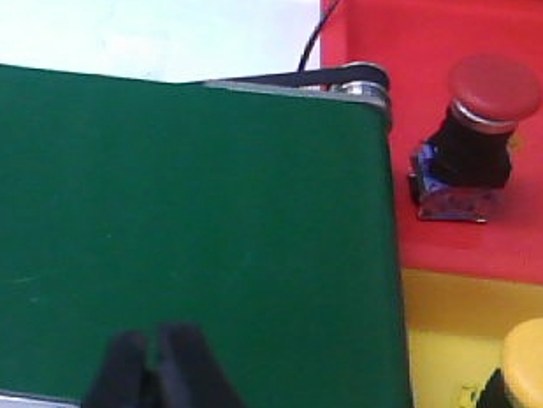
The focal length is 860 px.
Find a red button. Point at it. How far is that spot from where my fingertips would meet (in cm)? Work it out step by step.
Where the fingertips would meet: at (169, 398), depth: about 11.7 cm
Red button: at (498, 88), depth: about 35.7 cm
Forward = object depth - fingertip depth = 35.7 - 11.7 = 24.0 cm
Right of the fingertips: about 14.1 cm
Down from the fingertips: about -6.2 cm
Straight-line distance = sqrt(forward^2 + right^2 + down^2) = sqrt(24.0^2 + 14.1^2 + (-6.2)^2) = 28.5 cm
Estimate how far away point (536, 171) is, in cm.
43.1
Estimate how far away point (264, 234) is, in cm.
31.3
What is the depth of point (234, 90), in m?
0.362
